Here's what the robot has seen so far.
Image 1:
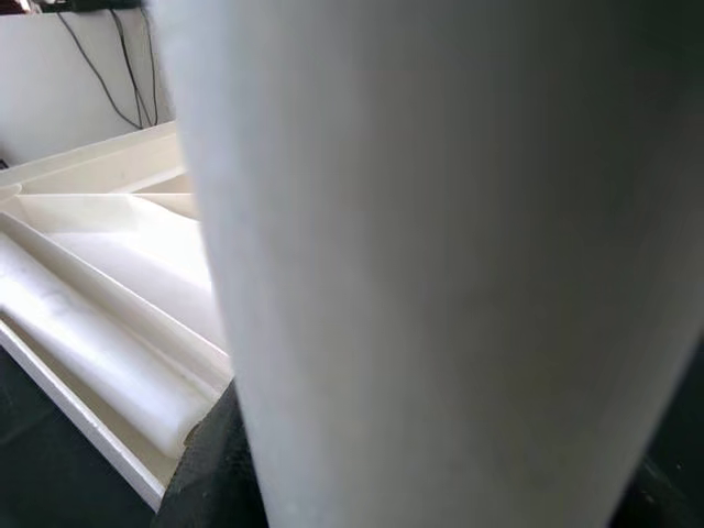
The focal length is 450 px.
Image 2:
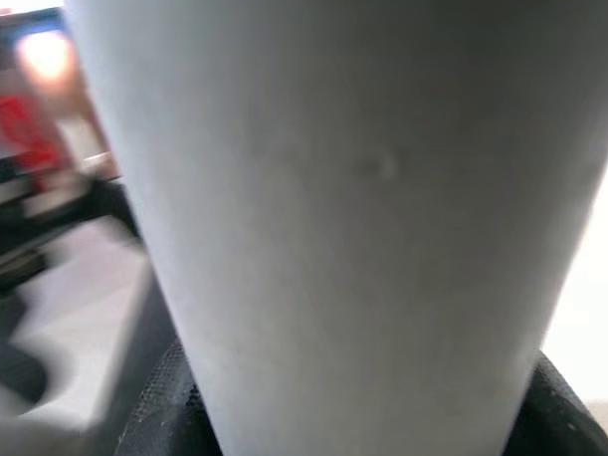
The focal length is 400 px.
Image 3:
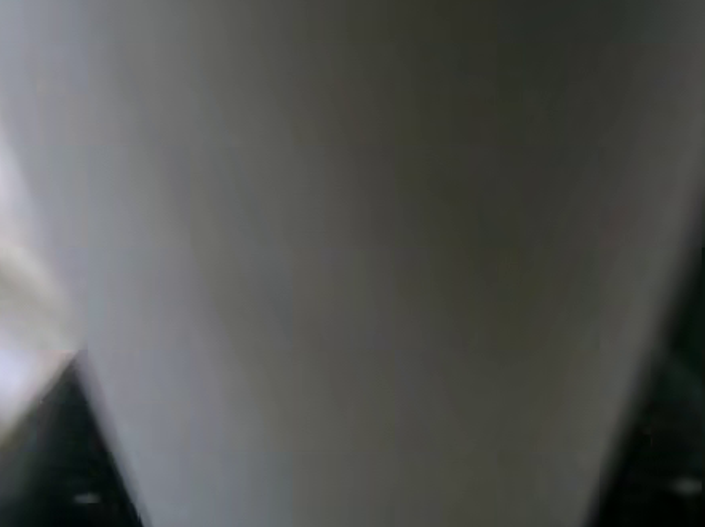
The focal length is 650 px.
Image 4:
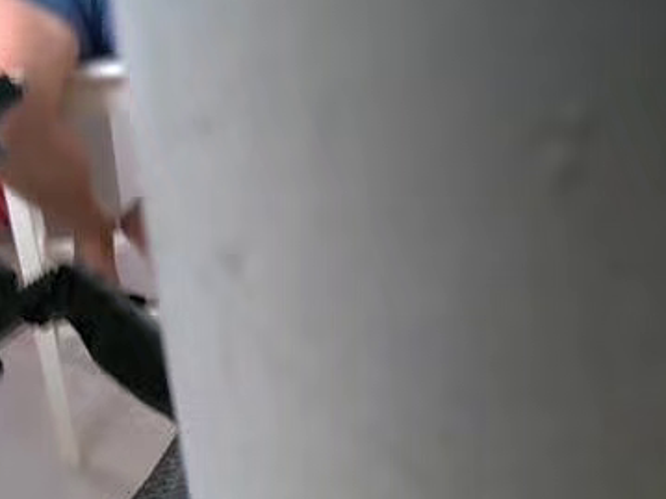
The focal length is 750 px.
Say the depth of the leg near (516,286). Close to 5 centimeters.
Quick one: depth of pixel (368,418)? It's 5 centimeters away.
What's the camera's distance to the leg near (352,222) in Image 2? 4 centimeters.
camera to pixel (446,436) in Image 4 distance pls About 5 centimeters from the camera.
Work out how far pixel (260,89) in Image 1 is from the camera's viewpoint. Close to 7 centimeters.
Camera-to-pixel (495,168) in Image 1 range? Its depth is about 5 centimeters.
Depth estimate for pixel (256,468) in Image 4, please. Approximately 6 centimeters.
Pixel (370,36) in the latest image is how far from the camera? Its depth is about 4 centimeters.
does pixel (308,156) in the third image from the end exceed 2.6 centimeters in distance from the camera Yes
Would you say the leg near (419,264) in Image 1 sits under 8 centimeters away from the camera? Yes
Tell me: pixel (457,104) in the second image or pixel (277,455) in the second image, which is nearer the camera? Closer: pixel (457,104) in the second image
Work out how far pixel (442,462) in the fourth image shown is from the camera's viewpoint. It's roughly 5 centimeters from the lens.
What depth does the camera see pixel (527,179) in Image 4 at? Maybe 4 centimeters.
